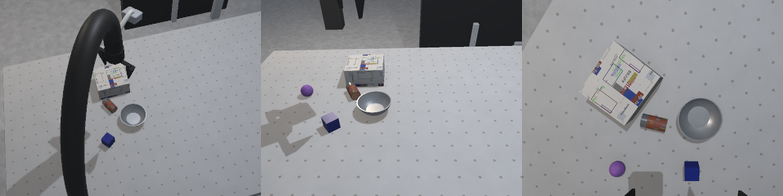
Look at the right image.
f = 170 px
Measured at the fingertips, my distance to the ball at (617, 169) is 31cm.
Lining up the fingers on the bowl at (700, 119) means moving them 5cm to the right and 0cm up.
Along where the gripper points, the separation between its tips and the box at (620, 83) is 22cm.
